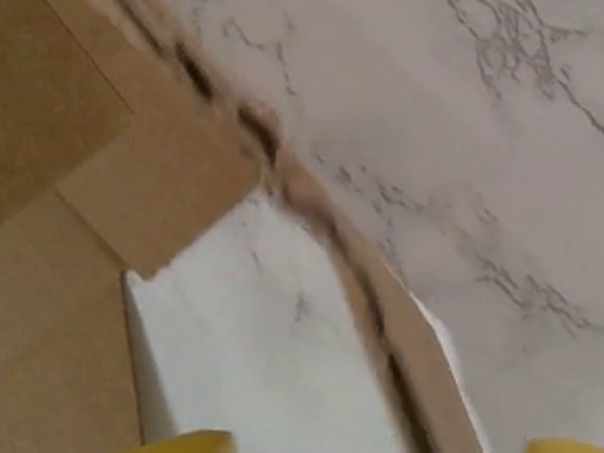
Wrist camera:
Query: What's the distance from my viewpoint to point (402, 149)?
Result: 21.8 centimeters.
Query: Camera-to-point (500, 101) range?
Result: 21.8 centimeters.
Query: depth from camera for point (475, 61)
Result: 22.2 centimeters.
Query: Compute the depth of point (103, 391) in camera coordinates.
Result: 21.2 centimeters.
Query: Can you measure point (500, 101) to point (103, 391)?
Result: 12.7 centimeters.
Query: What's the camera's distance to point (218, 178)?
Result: 22.3 centimeters.
